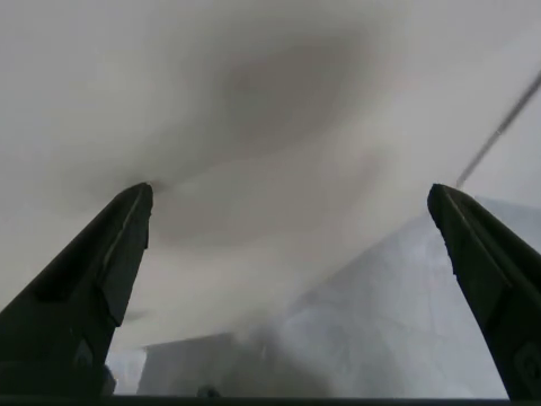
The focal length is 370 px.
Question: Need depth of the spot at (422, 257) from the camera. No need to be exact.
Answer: 68cm.

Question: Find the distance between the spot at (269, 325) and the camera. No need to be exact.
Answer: Depth: 72cm.

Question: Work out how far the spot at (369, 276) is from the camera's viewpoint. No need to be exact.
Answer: The depth is 70cm.

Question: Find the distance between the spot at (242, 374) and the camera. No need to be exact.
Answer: It's 70cm away.

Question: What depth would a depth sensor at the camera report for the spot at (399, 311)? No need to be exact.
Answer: 67cm from the camera.

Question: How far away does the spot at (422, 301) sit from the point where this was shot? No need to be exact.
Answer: Its depth is about 67cm.

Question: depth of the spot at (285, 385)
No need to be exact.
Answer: 68cm from the camera.

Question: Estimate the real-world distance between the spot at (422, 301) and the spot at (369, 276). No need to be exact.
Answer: About 10cm, straight-line.

